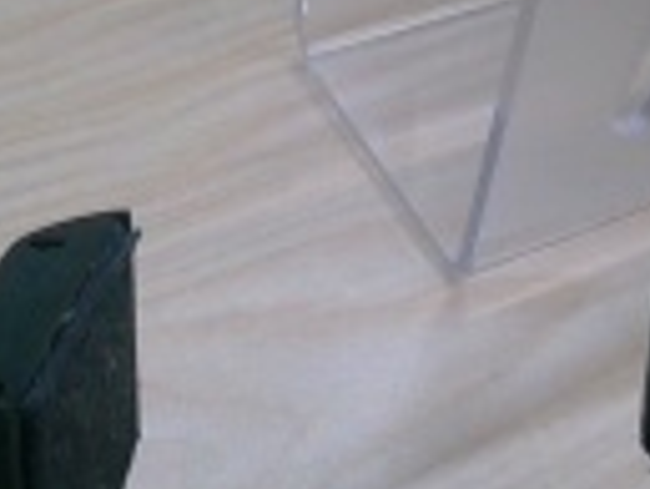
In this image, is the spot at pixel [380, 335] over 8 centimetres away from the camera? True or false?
true
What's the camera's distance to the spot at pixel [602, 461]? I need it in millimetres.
It's about 173 millimetres away.
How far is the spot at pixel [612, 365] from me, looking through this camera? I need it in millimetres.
It's about 185 millimetres away.
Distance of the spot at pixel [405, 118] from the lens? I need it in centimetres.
21.9 centimetres.
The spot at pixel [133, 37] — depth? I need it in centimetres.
About 23.1 centimetres.
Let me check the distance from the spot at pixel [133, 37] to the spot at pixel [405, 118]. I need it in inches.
approx 2.4 inches
